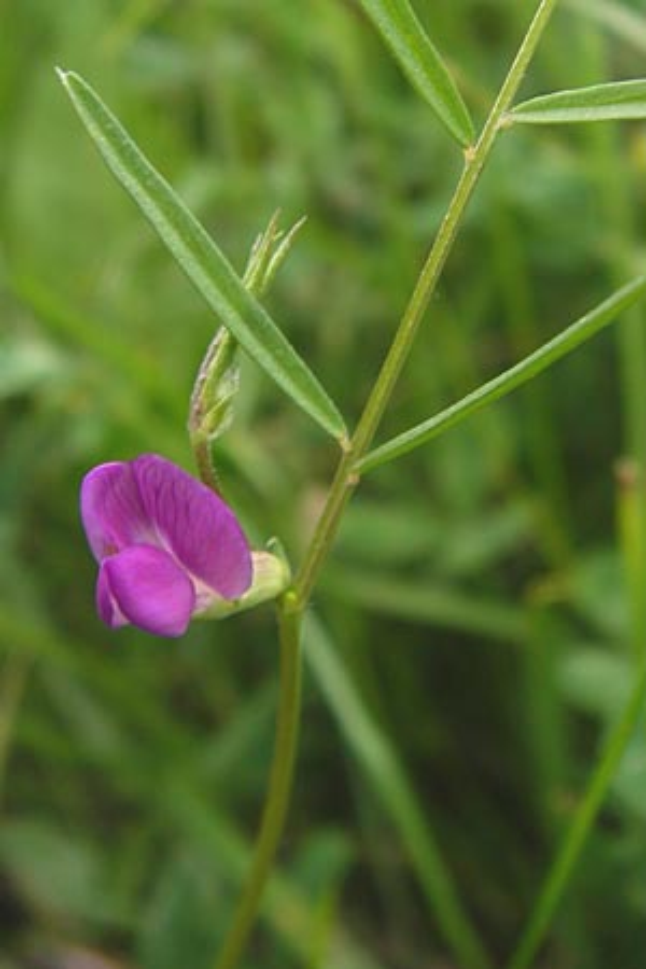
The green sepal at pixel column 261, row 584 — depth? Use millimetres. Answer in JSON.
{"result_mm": 190}
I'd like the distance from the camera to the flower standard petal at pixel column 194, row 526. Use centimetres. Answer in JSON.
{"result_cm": 18.7}
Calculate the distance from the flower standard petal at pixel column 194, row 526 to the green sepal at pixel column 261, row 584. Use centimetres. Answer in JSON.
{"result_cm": 0.7}
